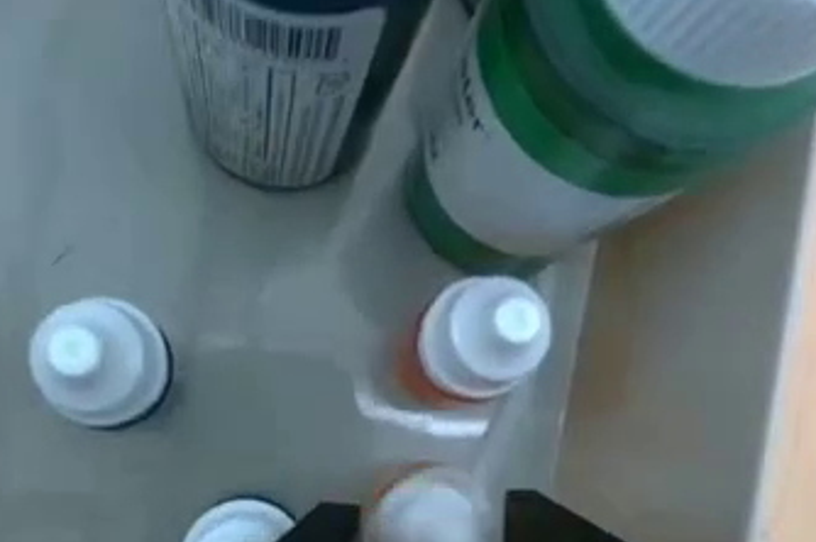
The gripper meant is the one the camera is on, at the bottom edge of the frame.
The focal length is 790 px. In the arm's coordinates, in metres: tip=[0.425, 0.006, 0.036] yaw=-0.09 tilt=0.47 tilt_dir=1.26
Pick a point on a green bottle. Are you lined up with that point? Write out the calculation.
Green bottle: pixel (660, 50)
Spot straight below the gripper: (401, 506)
Error right in the picture ≈ 0.010 m
Error up in the picture ≈ 0.042 m
Picture right, in the arm's axes = (cos(yaw), sin(yaw)) = (cos(-0.09), sin(-0.09)) = (0.996, -0.090)
Picture up, in the arm's axes = (-sin(yaw), cos(yaw)) = (0.090, 0.996)
Move = error right · picture right + error up · picture up = 0.010 · (0.996, -0.090) + 0.042 · (0.090, 0.996) = (0.014, 0.041) m
Goal = tip + move = (0.425, 0.006) + (0.014, 0.041) = (0.439, 0.047) m
Length of the move = √(0.014² + 0.041²) = 0.043 m
Lined up (within 0.02 m)? 0.043 ≥ 0.02, so no
